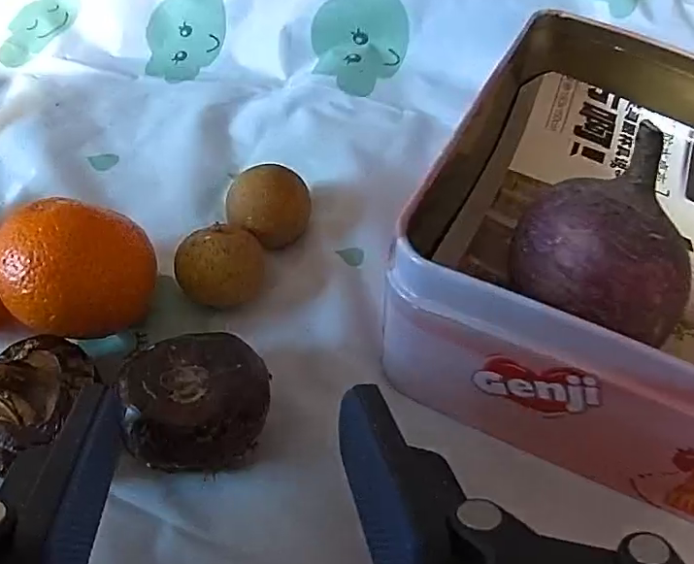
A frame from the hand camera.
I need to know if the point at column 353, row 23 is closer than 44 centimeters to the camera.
yep
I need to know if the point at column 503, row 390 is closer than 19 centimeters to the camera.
yep
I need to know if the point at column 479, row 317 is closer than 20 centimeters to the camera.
yep
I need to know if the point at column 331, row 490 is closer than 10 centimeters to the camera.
nope
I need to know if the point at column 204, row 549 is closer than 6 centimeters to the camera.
nope
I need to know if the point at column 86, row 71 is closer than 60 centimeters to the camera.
yep
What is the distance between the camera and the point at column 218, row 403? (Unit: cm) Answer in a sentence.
The point at column 218, row 403 sits about 13 centimeters away.
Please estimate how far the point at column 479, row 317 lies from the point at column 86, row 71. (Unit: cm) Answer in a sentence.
They're about 25 centimeters apart.
